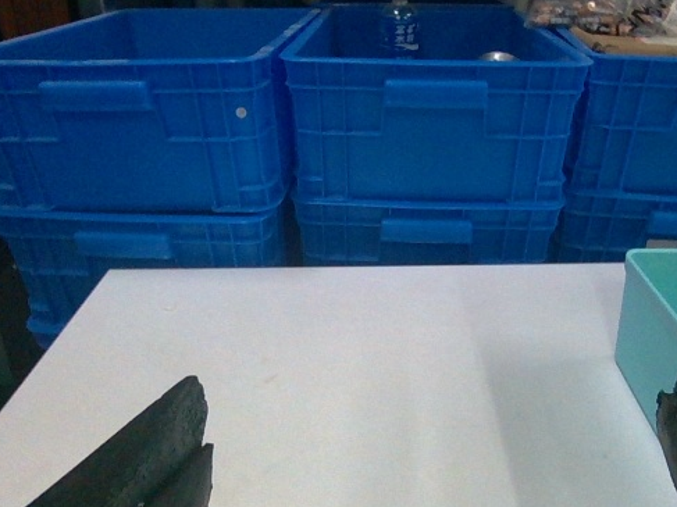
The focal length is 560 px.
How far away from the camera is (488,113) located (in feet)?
1.883

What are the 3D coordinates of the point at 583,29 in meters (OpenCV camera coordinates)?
(0.329, -0.303, 0.731)

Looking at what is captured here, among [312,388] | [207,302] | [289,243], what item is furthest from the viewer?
[289,243]

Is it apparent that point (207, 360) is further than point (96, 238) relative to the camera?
No

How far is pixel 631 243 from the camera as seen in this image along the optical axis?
670 millimetres

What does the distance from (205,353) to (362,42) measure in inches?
24.72

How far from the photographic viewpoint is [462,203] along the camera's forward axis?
0.629 meters

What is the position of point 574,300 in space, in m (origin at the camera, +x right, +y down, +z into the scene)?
(0.234, 0.047, 0.539)

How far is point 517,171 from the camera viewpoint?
1.989 feet

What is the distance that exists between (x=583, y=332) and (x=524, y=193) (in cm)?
18.8

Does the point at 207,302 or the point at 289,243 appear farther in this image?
the point at 289,243

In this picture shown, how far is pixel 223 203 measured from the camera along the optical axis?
0.607 metres

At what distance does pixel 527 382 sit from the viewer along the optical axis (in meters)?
0.443

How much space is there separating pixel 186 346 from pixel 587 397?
1.115ft

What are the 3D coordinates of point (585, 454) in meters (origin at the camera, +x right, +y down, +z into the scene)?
(0.173, 0.141, 0.377)

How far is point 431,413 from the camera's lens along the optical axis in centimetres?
42.2

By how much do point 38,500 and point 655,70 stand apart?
2.175ft

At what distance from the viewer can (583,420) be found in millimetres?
405

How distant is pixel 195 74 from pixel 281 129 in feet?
0.367

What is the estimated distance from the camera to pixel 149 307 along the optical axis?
1.850 ft

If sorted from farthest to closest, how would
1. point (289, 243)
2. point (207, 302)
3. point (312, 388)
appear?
point (289, 243)
point (207, 302)
point (312, 388)

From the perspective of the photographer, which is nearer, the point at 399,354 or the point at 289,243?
the point at 399,354

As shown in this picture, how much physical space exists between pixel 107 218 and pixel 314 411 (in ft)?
1.092
